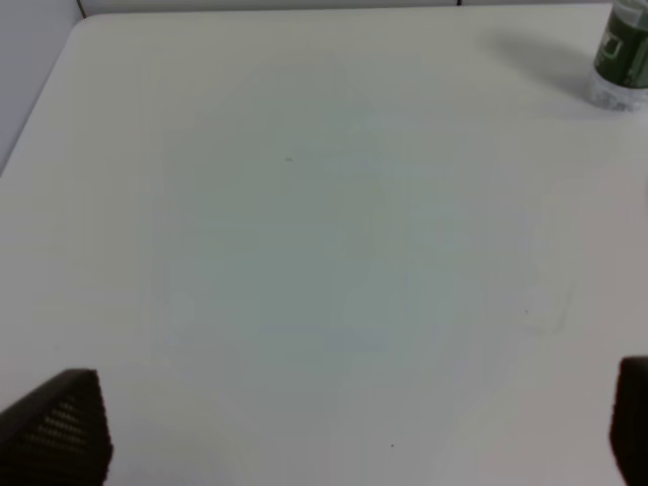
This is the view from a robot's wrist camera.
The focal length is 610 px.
what is distance between the spot at (330, 247) and the spot at (564, 427)
[a] 0.281 m
[b] 0.196 m
[c] 0.096 m
[d] 0.137 m

b

Along the viewing direction, how far away is the spot at (330, 247)?
[a] 0.957 m
[b] 0.457 m

b

Is the spot at (307, 281) farther from the camera than the spot at (564, 427)?
[a] Yes
[b] No

a

If you stretched a string from the spot at (61, 124) straight to the spot at (495, 395), how long would it be?
[a] 0.921 m
[b] 1.341 m
[c] 0.435 m
[d] 0.633 m

c

Please compute the straight-line distance between the spot at (270, 261) and the spot at (307, 281).
[a] 0.004 m
[b] 0.017 m
[c] 0.033 m
[d] 0.009 m

c

Need depth of the spot at (270, 261) from the camera.
[a] 0.450 m
[b] 0.244 m
[c] 0.832 m

a

